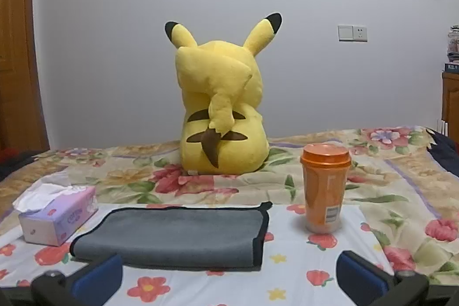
A robot reported the yellow plush toy as the less distant object compared with the orange cup. Was that report accurate? Return JSON. Answer: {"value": "no"}
Would pushing the yellow plush toy to the right, as seen from the camera, move it toward the orange cup? Return JSON. Answer: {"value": "yes"}
If the orange cup were turned to face away from the yellow plush toy, which way would it face in the image, right or left? Return JSON. Answer: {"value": "right"}
